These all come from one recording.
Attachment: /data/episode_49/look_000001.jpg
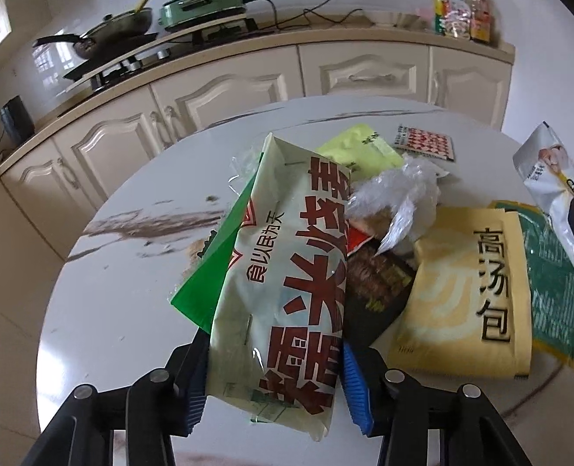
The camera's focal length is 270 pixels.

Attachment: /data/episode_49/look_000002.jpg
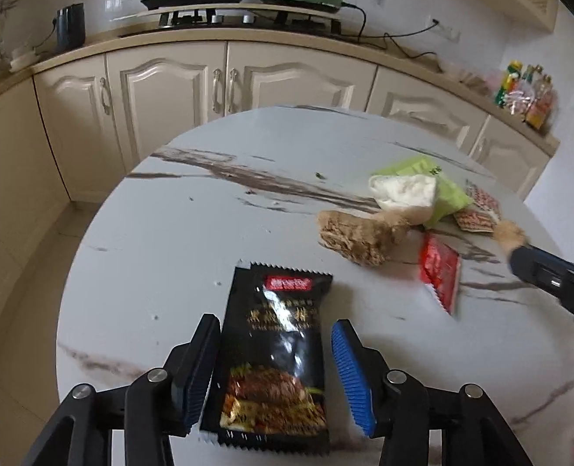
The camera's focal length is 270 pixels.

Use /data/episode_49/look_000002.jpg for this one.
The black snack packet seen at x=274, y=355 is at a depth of 11.4 cm.
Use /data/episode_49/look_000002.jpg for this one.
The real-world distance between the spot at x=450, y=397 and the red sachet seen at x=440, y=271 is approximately 12.8 cm.
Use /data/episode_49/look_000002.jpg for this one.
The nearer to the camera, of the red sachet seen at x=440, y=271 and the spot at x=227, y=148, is the red sachet seen at x=440, y=271.
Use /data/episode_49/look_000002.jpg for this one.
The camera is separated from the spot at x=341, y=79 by 68.7 cm.
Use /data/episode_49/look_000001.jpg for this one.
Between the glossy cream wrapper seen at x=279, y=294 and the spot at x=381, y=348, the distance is 6.2 cm.
